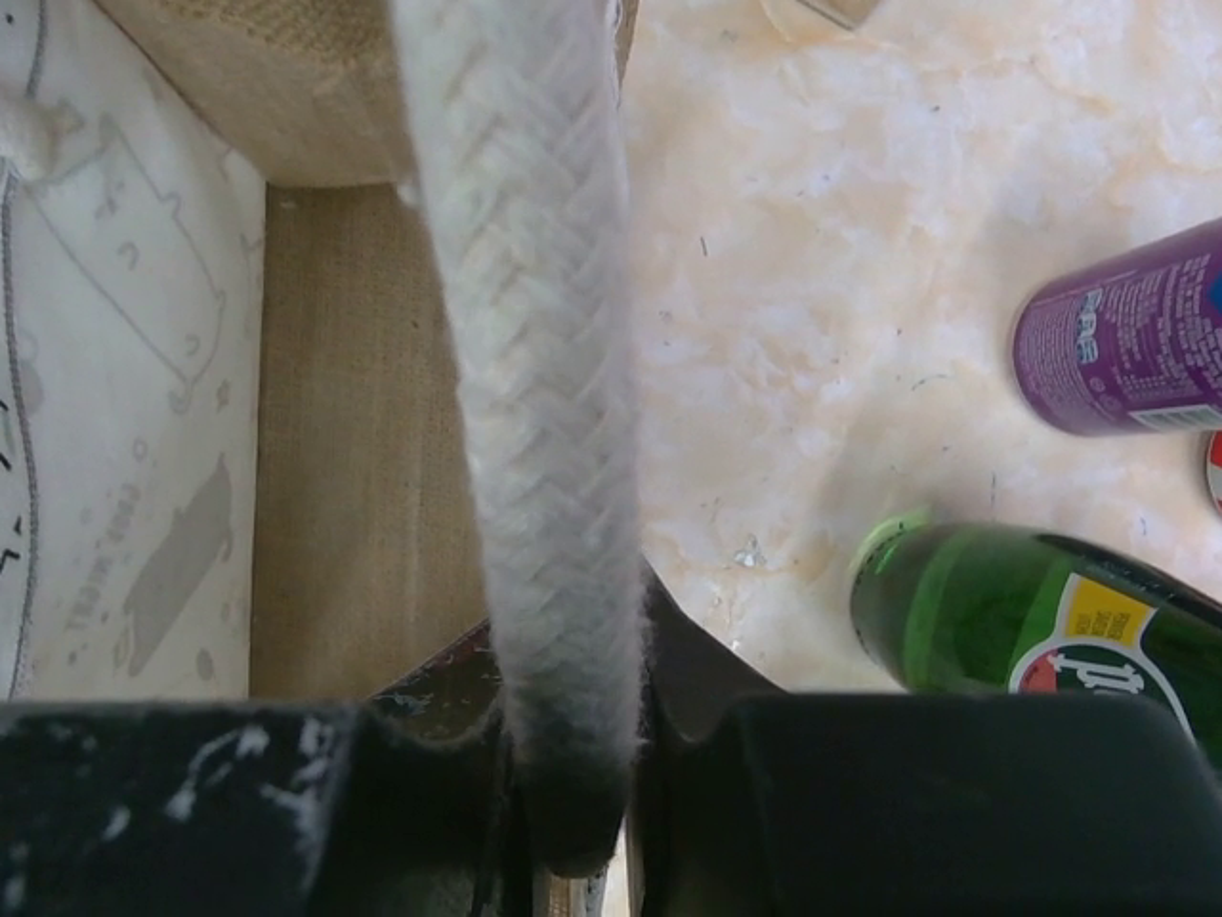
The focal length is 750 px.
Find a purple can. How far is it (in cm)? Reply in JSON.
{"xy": [1117, 342], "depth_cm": 23.4}
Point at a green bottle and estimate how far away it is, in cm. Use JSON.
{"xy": [969, 610], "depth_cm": 21.1}
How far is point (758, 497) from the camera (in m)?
0.284
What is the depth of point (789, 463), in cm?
28.5
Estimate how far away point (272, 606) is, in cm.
26.3
